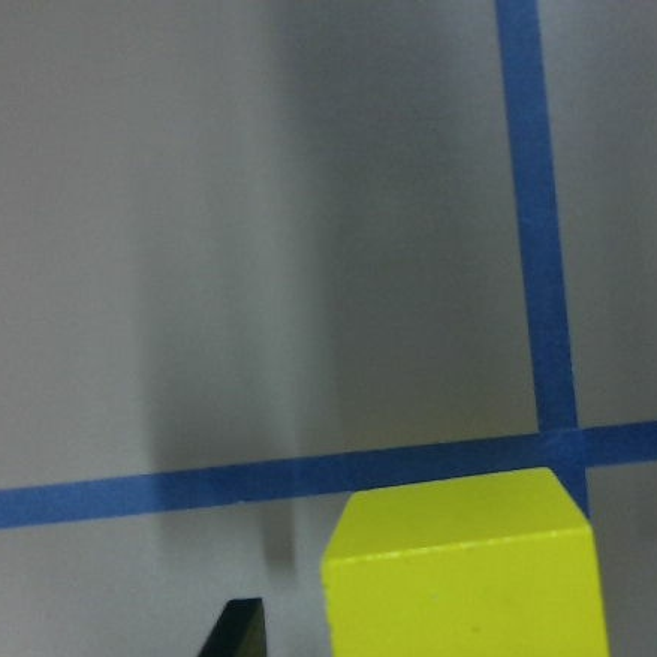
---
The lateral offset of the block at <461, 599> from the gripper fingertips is 0.2 inches to the left.
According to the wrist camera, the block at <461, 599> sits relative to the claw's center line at 0.8 inches up.
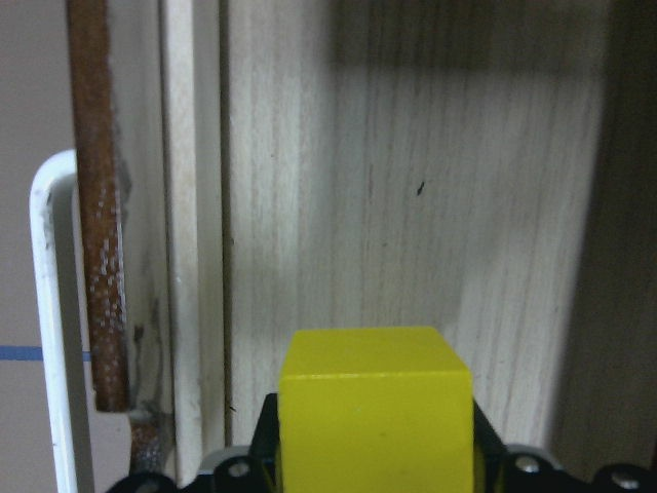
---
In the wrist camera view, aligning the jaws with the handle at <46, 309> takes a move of 4.1 inches to the left and 1.5 inches up.
